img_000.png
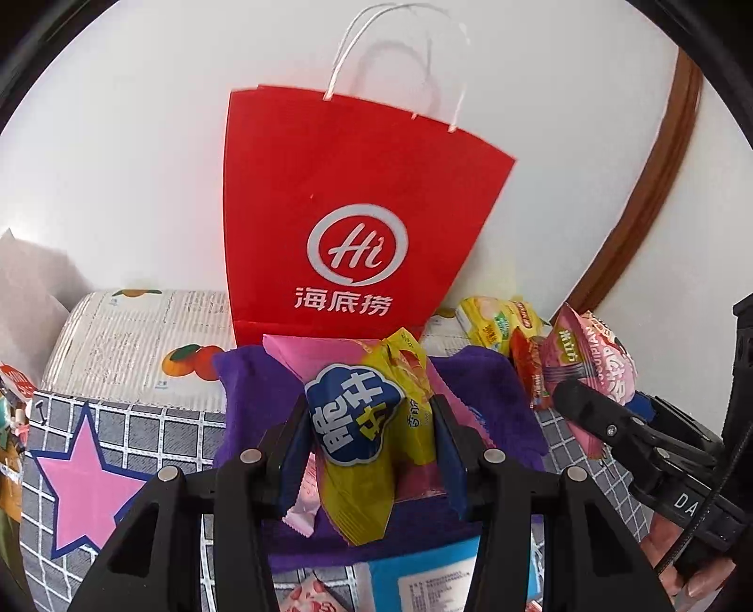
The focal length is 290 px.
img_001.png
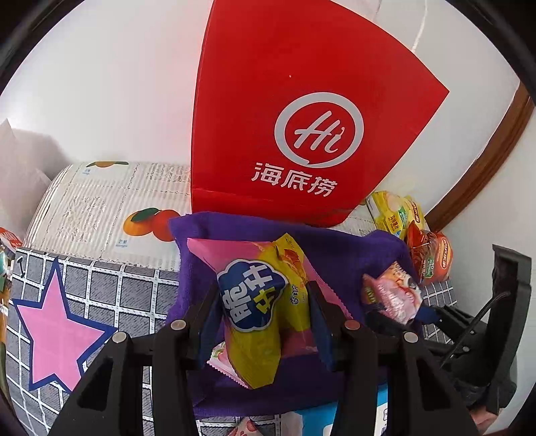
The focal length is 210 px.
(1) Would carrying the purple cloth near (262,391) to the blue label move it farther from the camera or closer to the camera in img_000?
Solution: closer
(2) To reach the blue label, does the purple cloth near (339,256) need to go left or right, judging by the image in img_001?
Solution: left
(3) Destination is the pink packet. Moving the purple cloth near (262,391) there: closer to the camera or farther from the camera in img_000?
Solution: closer
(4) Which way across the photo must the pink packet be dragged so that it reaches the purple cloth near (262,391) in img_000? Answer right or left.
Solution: left
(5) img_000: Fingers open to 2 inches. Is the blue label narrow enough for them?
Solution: yes
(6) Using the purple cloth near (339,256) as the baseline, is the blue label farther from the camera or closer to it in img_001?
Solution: closer
